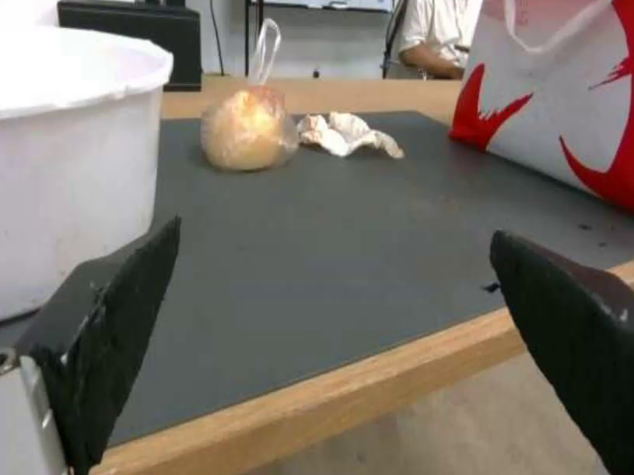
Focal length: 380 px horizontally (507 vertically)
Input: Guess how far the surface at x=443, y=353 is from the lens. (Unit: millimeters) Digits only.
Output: 218
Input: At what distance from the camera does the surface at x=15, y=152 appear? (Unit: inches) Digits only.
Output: 6.1
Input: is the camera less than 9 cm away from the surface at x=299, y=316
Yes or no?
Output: no
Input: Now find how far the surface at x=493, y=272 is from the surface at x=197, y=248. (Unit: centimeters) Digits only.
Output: 21.8
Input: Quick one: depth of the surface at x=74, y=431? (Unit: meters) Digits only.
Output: 0.070
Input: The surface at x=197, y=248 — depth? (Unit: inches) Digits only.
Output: 10.4
